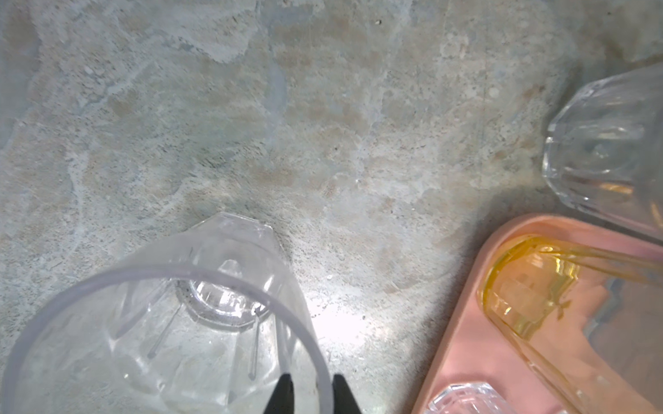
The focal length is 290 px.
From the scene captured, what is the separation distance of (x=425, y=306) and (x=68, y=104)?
21.8 centimetres

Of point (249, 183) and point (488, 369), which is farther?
point (488, 369)

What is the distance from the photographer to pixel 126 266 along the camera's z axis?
0.146m

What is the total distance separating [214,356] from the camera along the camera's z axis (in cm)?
16.8

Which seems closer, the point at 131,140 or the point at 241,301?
the point at 131,140

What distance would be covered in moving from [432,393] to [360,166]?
153mm

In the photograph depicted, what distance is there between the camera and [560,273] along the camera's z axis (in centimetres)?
18.4

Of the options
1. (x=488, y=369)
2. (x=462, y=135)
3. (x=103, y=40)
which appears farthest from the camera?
(x=488, y=369)

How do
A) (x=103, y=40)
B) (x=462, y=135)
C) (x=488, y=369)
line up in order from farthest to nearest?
(x=488, y=369)
(x=462, y=135)
(x=103, y=40)

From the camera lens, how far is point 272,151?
0.149 metres

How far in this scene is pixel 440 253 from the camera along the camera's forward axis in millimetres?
177

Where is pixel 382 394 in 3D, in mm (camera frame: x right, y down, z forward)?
(34, 119, 193)

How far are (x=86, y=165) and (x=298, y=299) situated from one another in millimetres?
127

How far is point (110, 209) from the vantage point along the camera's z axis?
0.142 metres

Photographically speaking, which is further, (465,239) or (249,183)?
(465,239)

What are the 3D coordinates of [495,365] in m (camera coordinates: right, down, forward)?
(0.110, 0.101, 0.198)

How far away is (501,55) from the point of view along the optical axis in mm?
158

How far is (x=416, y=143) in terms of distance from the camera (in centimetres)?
16.1

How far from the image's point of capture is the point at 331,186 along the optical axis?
0.517 feet

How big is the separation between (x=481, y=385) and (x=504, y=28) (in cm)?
20.3

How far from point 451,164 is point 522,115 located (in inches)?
1.75

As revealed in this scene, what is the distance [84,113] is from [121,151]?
0.022 meters

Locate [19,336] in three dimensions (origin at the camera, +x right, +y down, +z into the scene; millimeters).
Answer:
(-179, 70, 149)
